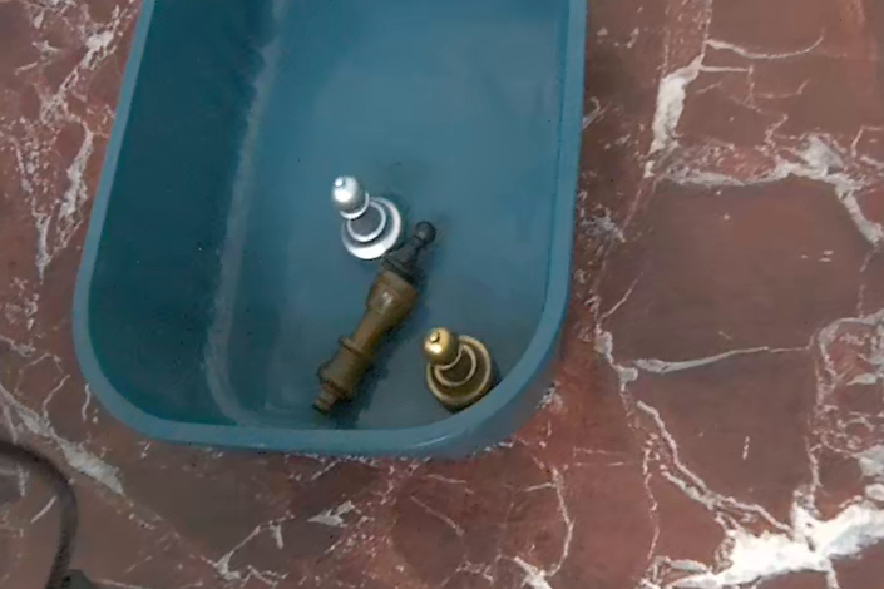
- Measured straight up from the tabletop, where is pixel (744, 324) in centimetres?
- Its height is 0.0 cm.
